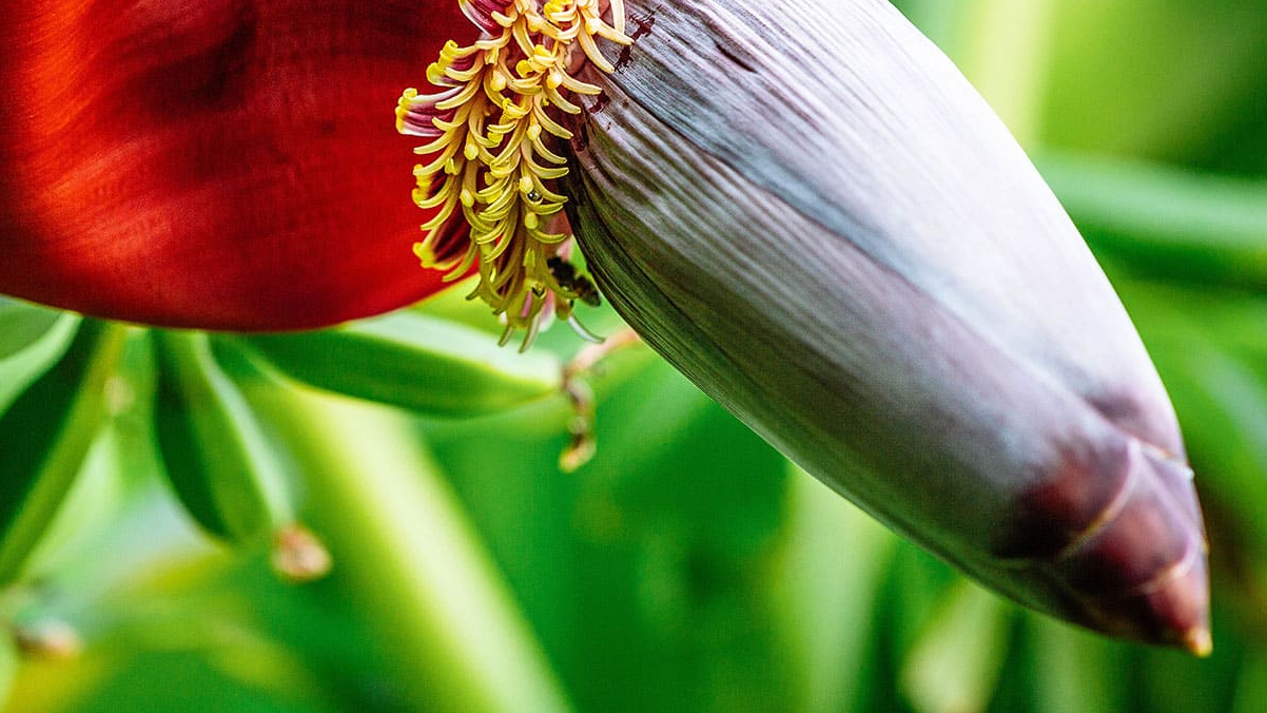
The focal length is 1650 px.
Input: How broad is the green banana fruit at (407,366)? No need to be exact.
Output: roughly 1 in
Input: Kindly provide the distance between the purple-white bud sheath at (884,282) and the yellow flower cluster at (517,116). No need to be exact.
Output: roughly 3 in
Input: Give the 3D distance separating the green banana fruit at (407,366) and the red bract at (230,35). No need to be exact.
Output: roughly 5 in
